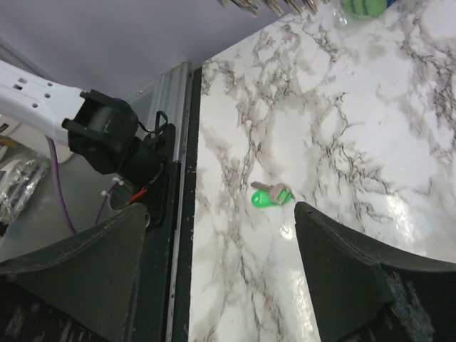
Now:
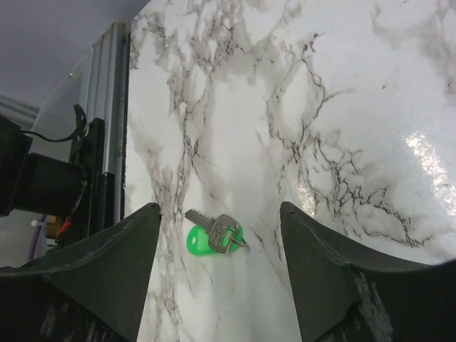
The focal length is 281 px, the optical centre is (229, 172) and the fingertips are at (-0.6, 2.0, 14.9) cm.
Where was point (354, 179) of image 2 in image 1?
[361, 166]
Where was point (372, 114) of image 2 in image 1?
[372, 135]
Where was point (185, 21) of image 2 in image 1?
[252, 70]
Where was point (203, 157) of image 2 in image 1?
[264, 152]
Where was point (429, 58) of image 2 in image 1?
[403, 112]
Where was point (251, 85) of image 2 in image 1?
[300, 115]
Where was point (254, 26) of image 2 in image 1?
[304, 82]
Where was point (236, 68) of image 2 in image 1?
[291, 104]
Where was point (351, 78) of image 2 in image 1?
[363, 117]
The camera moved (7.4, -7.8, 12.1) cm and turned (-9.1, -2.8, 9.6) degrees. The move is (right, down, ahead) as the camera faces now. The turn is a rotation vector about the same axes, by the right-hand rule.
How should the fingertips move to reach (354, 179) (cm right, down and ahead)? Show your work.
Match in image 1: (361, 166)
Lens distortion: small
With the camera's turn undone = (361, 166) rotated by (9.1, 2.8, -9.6) degrees = (375, 96)
Parallax in y = 96 − 179 = -83 px
Pixels from centre = 96 − 172 = -76 px
Depth = (focal length × move down − pixels from centre × move ahead) ÷ parallax = (281 × (-7.8) − (-76) × 12.1) ÷ (-83) = (-2191.8 − (-919.6)) ÷ (-83) = -1272.2 ÷ (-83) = 15.3 cm
Right of the camera = (x − centre x) × depth ÷ focal length = (354 − 229) × 15.3 ÷ 281 = 6.8 cm
Down from the camera = (y − centre y) × depth ÷ focal length = (179 − 172) × 15.3 ÷ 281 = 0.4 cm
Offset = (right, down, depth) − fingertips = (6.8, 0.4, 15.3) − (-0.6, 2.0, 14.9) = (7.4, -1.6, 0.4) cm
Is that point where the fingertips would close? no
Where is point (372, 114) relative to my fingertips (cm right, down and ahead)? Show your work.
Match in image 1: (372, 135)
Lens distortion: small
With the camera's turn undone = (372, 135) rotated by (9.1, 2.8, -9.6) degrees = (384, 60)
Parallax in y = 60 − 114 = -54 px
Pixels from centre = 60 − 172 = -112 px
Depth = (focal length × move down − pixels from centre × move ahead) ÷ parallax = (281 × (-7.8) − (-112) × 12.1) ÷ (-54) = (-2191.8 − (-1355.2)) ÷ (-54) = -836.6 ÷ (-54) = 15.5 cm
Right of the camera = (x − centre x) × depth ÷ focal length = (372 − 229) × 15.5 ÷ 281 = 7.9 cm
Down from the camera = (y − centre y) × depth ÷ focal length = (114 − 172) × 15.5 ÷ 281 = -3.2 cm
Offset = (right, down, depth) − fingertips = (7.9, -3.2, 15.5) − (-0.6, 2.0, 14.9) = (8.5, -5.2, 0.6) cm
Is that point where the fingertips would close? no
